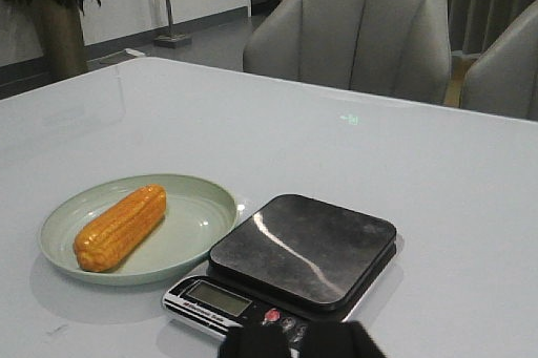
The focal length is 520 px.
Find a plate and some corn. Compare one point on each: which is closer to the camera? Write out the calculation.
Plate: at (200, 213), depth: about 57.6 cm
Corn: at (111, 236), depth: about 48.3 cm
Compare the depths: 48.3 < 57.6
Closer to the camera: corn
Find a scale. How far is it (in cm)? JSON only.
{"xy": [301, 262], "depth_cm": 44.5}
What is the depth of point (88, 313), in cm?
45.4
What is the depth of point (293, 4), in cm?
121.6
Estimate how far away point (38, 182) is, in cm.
66.4
